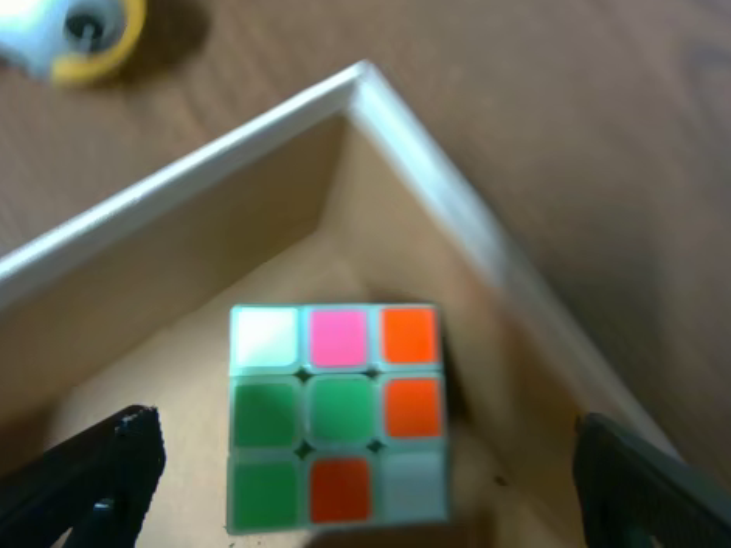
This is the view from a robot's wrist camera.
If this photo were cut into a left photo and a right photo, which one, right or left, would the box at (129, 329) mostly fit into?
Left
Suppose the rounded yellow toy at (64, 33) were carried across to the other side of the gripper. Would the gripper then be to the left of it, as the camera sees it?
Yes
